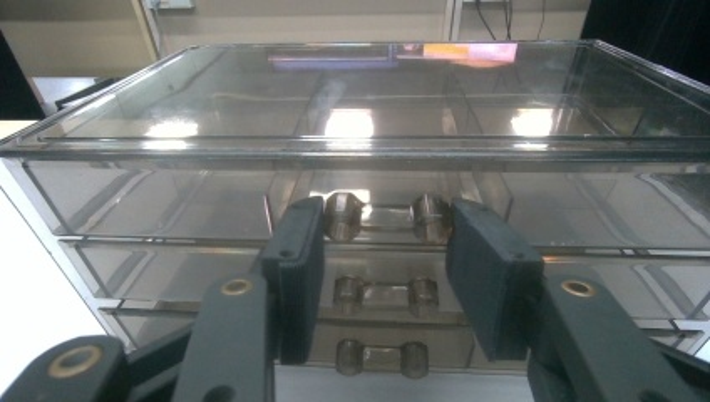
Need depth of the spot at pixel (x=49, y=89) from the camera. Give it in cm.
It's about 204.9 cm away.
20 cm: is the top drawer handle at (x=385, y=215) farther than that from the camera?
no
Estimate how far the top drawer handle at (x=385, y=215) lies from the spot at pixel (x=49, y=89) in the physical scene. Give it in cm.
My estimate is 269.1 cm.
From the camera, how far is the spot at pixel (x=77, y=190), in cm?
11.4 cm, roughly.
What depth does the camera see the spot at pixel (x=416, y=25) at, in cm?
The depth is 140.8 cm.
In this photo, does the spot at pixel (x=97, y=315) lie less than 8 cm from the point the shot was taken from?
no
